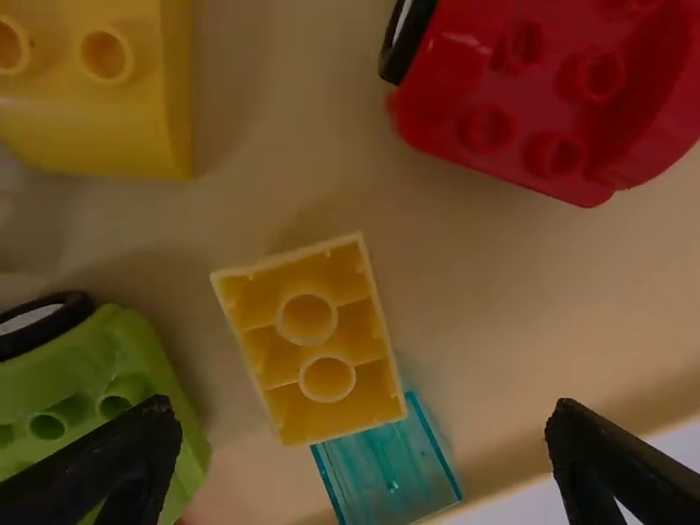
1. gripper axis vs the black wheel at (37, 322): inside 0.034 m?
no
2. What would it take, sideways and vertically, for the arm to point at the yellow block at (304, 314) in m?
Just 0.013 m to the left and 0.021 m up.
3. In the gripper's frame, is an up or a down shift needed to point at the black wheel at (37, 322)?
For pointing at the black wheel at (37, 322), the required vertical shift in the end effector's frame is up.
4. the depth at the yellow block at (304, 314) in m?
About 0.096 m.
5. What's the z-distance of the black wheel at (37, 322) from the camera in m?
The black wheel at (37, 322) sits about 0.093 m away.
